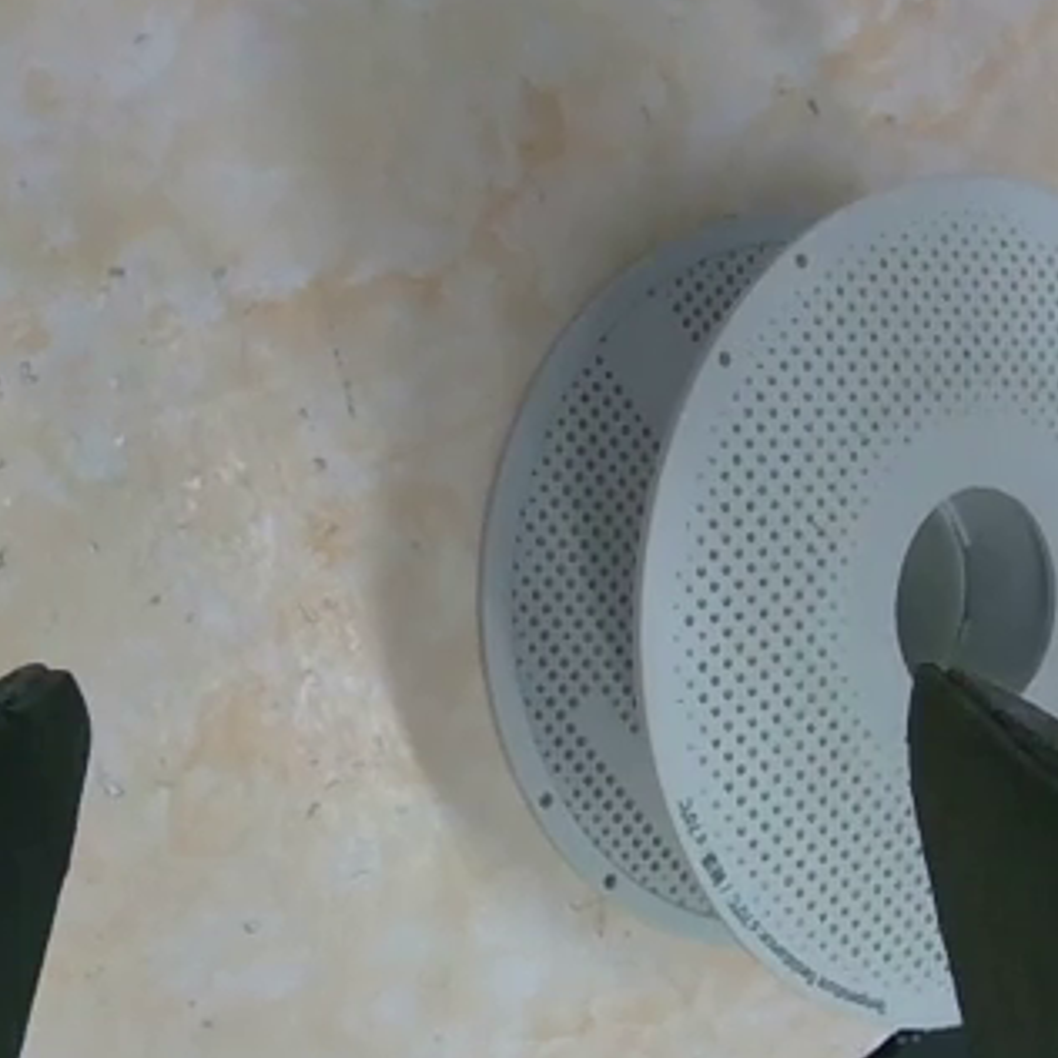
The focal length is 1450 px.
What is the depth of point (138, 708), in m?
0.308
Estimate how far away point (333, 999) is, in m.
0.332
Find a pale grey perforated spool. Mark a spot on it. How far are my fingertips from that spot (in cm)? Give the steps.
Where the fingertips would meet: at (492, 698), depth ≈ 14.9 cm
Pale grey perforated spool: at (570, 490), depth ≈ 35.7 cm
Forward = object depth - fingertip depth = 35.7 - 14.9 = 20.8 cm
Right of the fingertips ≈ 1.9 cm
Down from the fingertips ≈ -2.4 cm
Distance = sqrt(forward^2 + right^2 + down^2) = sqrt(20.8^2 + 1.9^2 + (-2.4)^2) = 21.0 cm
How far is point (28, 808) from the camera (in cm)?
13.1
